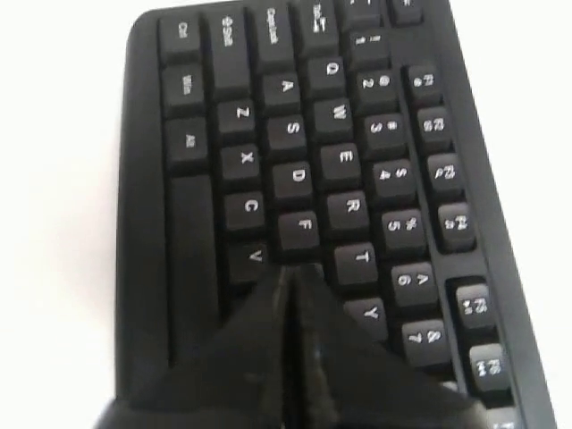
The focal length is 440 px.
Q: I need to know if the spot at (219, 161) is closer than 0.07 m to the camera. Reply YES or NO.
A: NO
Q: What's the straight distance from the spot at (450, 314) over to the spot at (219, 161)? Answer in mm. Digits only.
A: 98
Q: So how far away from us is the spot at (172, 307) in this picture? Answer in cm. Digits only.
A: 15.4
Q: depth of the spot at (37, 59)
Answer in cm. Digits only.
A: 19.9
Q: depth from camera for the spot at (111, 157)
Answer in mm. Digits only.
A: 185
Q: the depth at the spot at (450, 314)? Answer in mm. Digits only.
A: 151
